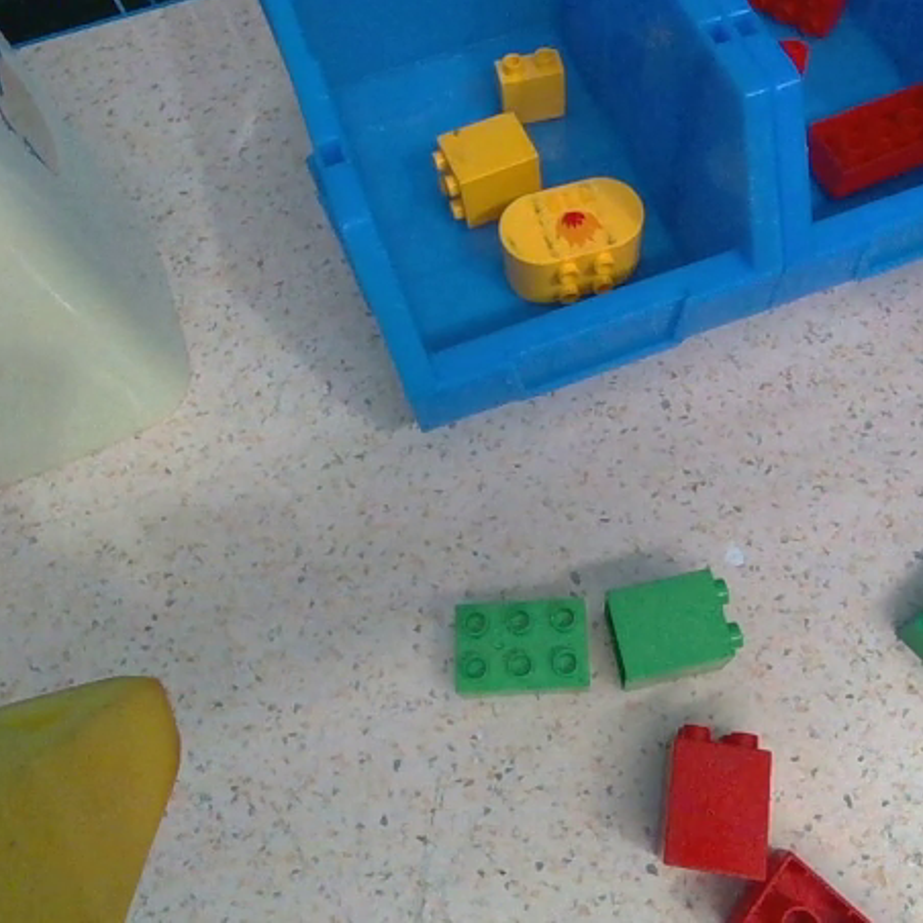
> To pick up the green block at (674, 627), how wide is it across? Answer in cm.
Approx. 4.0 centimeters.
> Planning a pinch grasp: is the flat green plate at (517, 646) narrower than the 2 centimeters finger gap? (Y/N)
N.
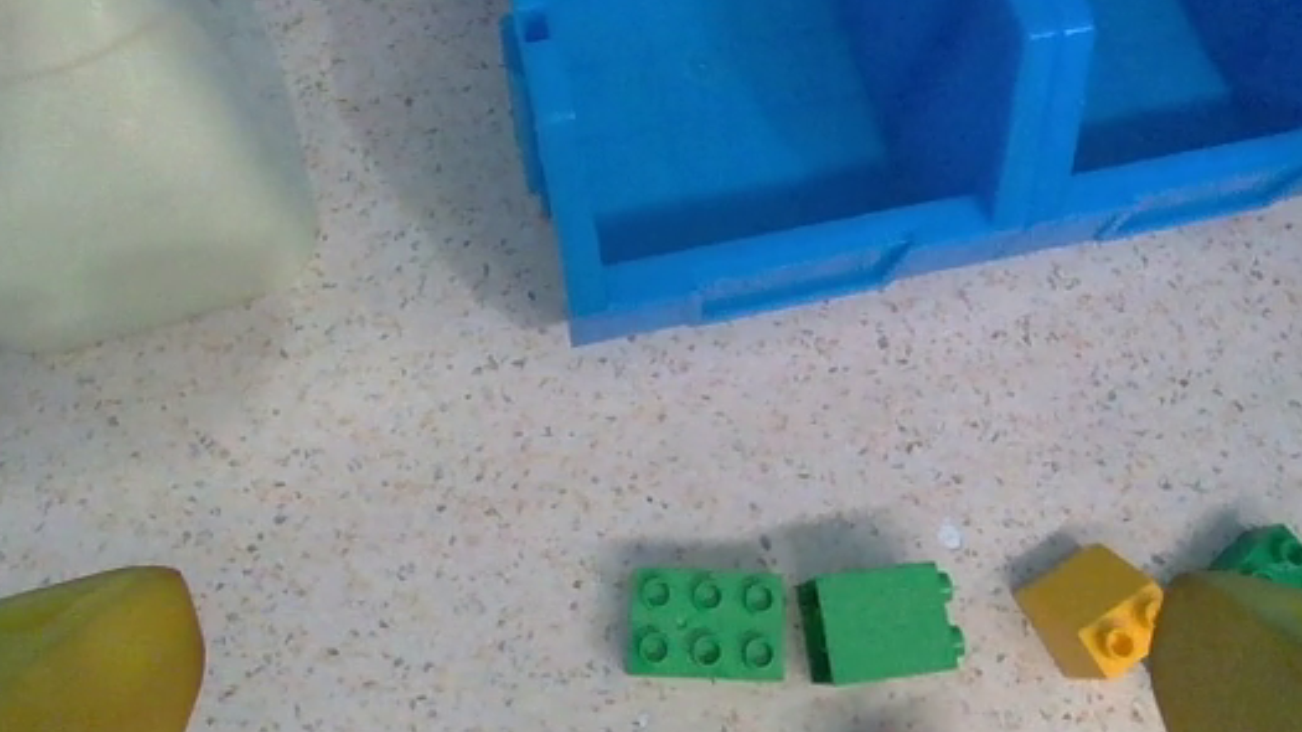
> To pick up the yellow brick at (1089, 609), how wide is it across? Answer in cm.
Approx. 3.9 centimeters.
